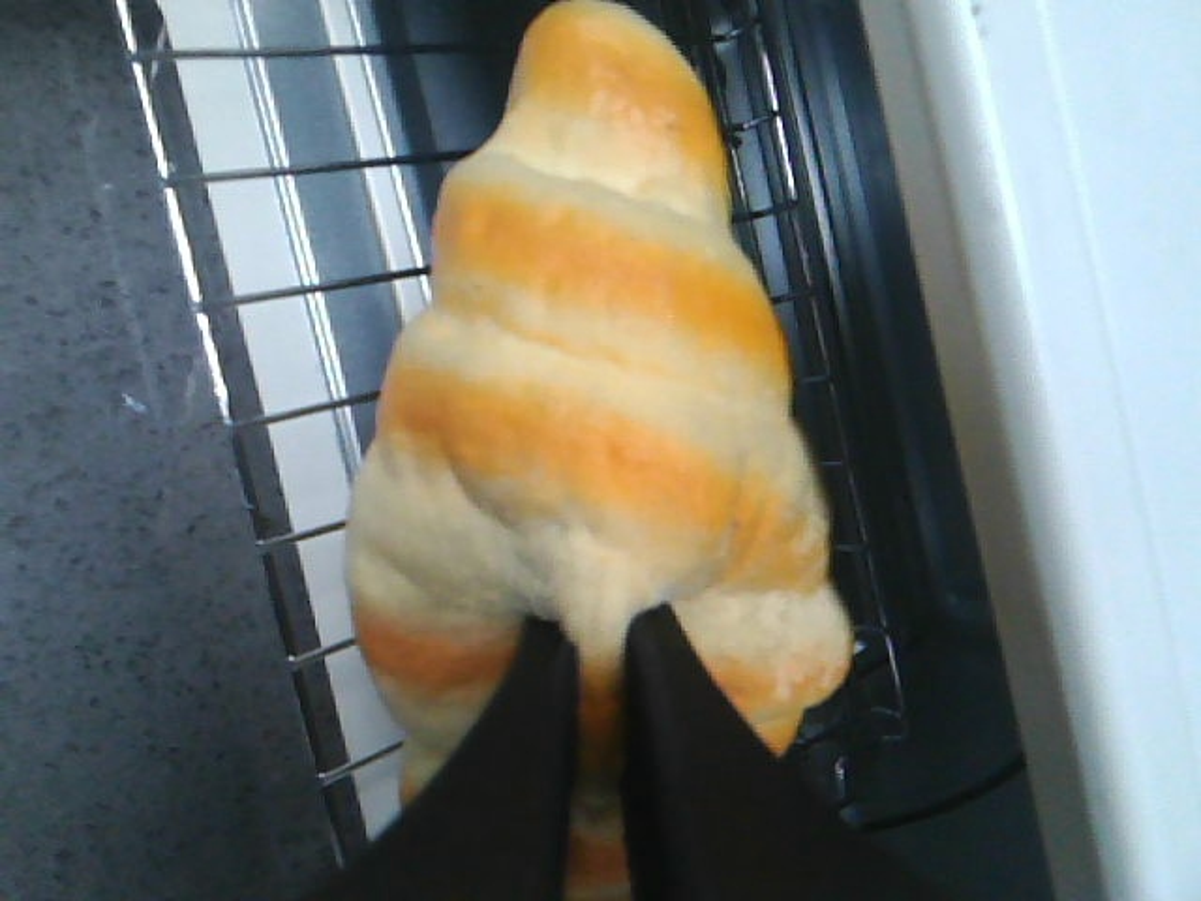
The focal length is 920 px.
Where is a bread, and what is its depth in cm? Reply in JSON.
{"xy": [592, 395], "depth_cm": 11.3}
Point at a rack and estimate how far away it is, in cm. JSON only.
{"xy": [284, 359], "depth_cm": 21.9}
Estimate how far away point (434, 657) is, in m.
0.117
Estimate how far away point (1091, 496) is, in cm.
11.0
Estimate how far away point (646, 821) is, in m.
0.087
